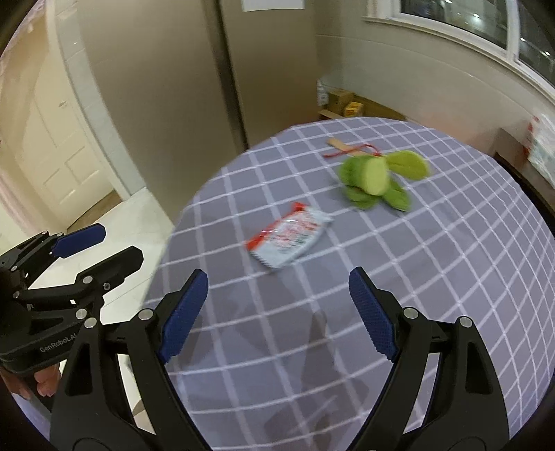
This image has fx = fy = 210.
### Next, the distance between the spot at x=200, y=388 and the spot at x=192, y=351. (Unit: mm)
Roughly 30 millimeters.

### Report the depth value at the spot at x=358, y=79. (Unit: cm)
It's roughly 105.8 centimeters from the lens.

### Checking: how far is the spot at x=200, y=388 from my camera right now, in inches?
Close to 4.1 inches.

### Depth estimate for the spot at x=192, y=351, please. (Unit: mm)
Roughly 124 millimeters.

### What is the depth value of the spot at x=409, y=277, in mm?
The depth is 144 millimeters.

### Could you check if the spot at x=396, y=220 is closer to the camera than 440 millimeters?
yes

